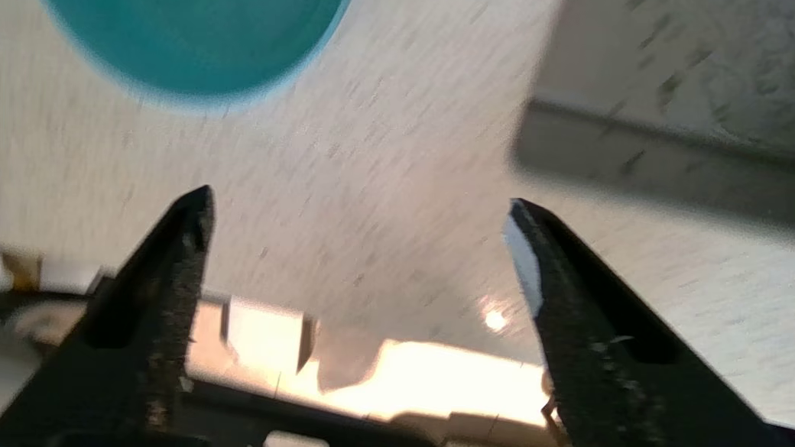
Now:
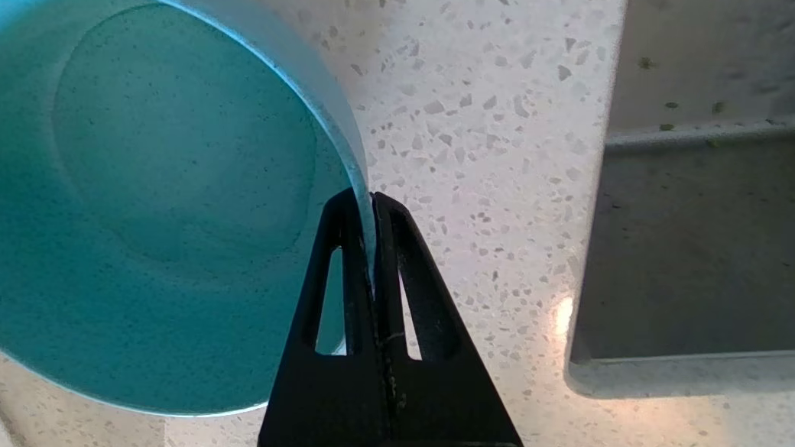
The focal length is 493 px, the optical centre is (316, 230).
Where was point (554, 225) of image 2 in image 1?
[519, 7]
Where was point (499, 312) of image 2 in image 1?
[455, 82]
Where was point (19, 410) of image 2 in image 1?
out of view
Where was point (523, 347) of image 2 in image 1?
[465, 126]
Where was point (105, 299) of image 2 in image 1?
out of view
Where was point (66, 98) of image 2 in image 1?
out of view
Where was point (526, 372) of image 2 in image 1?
[460, 154]
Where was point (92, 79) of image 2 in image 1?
out of view
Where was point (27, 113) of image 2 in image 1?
out of view
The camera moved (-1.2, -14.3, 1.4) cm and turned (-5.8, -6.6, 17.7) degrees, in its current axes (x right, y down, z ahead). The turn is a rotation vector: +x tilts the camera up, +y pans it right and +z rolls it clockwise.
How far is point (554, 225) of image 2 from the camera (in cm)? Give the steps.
In image 1: (519, 7)
Lens distortion: small
Corrected for the turn = (519, 7) rotated by (5.8, 6.6, -17.7) degrees = (507, -136)
Shift in y = -136 - 225 = -361 px
Pixels from centre = -136 - 230 = -366 px
Depth = (focal length * move down - pixels from centre * move ahead) / shift = (493 * (-14.3) - (-366) * 1.4) / (-361) = (-7049.9 - (-512.4)) / (-361) = -6537.5 / (-361) = 18.1 cm
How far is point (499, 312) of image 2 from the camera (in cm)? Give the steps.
In image 1: (455, 82)
Lens distortion: small
Corrected for the turn = (455, 82) rotated by (5.8, 6.6, -17.7) degrees = (460, -28)
Shift in y = -28 - 312 = -340 px
Pixels from centre = -28 - 230 = -258 px
Depth = (focal length * move down - pixels from centre * move ahead) / shift = (493 * (-14.3) - (-258) * 1.4) / (-340) = (-7049.9 - (-361.2)) / (-340) = -6688.7 / (-340) = 19.7 cm
